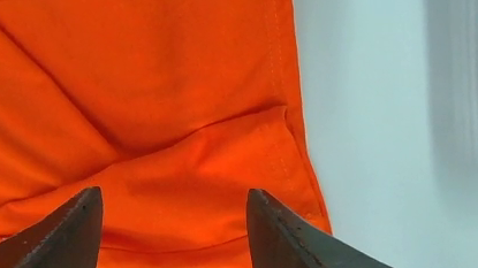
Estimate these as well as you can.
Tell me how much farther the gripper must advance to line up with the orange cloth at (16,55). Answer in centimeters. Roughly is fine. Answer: 15 cm along the approach axis.
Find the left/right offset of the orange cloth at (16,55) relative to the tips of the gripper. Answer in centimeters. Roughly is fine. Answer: 10 cm left to line up with the orange cloth at (16,55).
